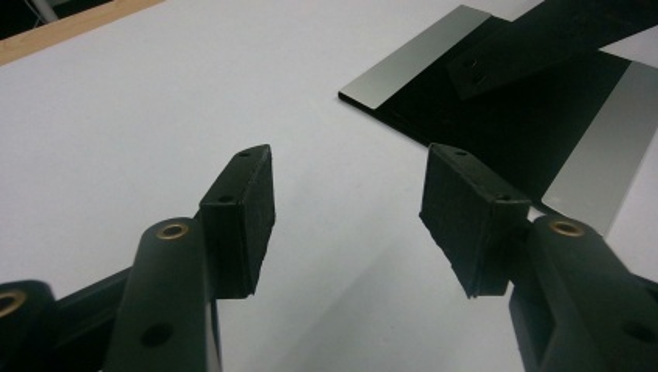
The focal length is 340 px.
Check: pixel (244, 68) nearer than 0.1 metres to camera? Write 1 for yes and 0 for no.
0
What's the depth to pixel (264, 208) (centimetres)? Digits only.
9.8
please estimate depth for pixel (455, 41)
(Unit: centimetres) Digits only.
25.4
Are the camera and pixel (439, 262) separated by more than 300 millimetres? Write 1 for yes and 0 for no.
0
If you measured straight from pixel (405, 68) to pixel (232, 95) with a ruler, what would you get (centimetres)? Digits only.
12.1
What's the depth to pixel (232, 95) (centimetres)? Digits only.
22.6
